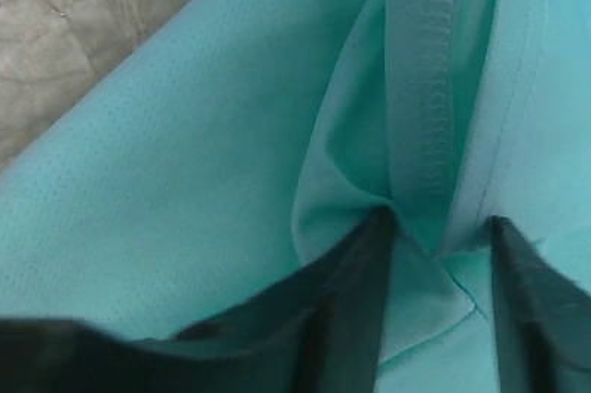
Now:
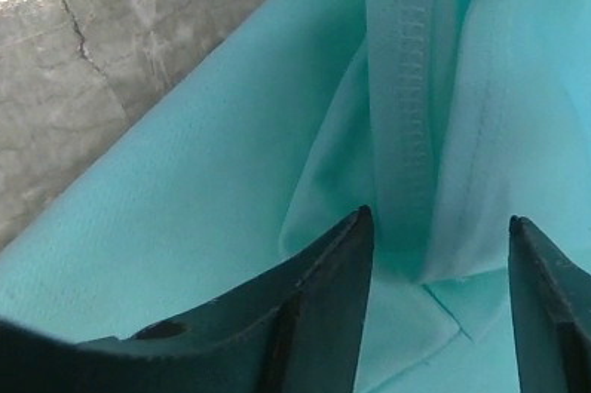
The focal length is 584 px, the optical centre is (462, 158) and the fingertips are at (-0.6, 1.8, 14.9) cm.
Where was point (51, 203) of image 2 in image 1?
[2, 170]
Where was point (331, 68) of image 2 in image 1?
[338, 19]
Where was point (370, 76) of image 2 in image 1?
[387, 29]
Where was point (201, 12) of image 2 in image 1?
out of view
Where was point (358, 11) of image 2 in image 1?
out of view
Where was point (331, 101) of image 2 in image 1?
[339, 57]
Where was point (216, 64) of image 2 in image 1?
[198, 9]
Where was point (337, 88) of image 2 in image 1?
[345, 41]
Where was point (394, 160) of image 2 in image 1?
[411, 126]
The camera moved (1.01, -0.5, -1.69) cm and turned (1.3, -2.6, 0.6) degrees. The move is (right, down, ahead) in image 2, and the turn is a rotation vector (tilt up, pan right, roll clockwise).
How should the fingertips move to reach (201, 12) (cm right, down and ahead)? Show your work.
In image 1: out of view, so can't triangulate
Estimated depth ≈ 13.9 cm
Right of the camera = (x − centre x) × depth / focal length = (201 − 462) × 13.9 / 584 = -6.2 cm
Down from the camera = (y − centre y) × depth / focal length = (12 − 158) × 13.9 / 584 = -3.5 cm
From the fingertips = (right, down, depth) − fingertips = (-6.2, -3.5, 13.9) − (-0.6, 1.8, 14.9) = (-5.6, -5.3, -1.0) cm
If I closed now, would that point be between the fingertips? no
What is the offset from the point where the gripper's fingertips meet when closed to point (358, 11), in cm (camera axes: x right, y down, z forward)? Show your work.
In image 1: out of view, so can't triangulate
Estimated depth ≈ 14.9 cm
Right of the camera = (x − centre x) × depth / focal length = (358 − 462) × 14.9 / 584 = -2.7 cm
Down from the camera = (y − centre y) × depth / focal length = (11 − 158) × 14.9 / 584 = -3.8 cm
From the fingertips = (right, down, depth) − fingertips = (-2.7, -3.8, 14.9) − (-0.6, 1.8, 14.9) = (-2.1, -5.6, 0.0) cm
If I closed now, would that point be between the fingertips? no
